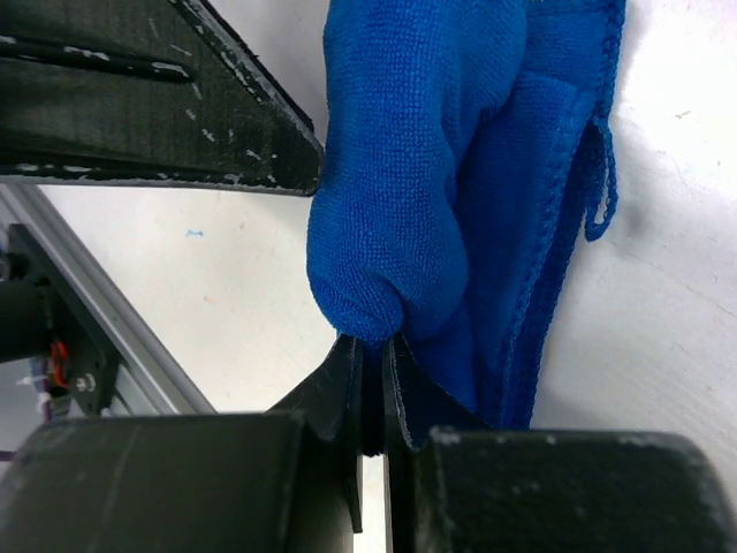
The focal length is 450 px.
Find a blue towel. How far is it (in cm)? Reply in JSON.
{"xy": [469, 156], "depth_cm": 14.3}
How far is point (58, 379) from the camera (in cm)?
35.9
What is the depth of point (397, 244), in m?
0.120
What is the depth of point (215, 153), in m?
0.103
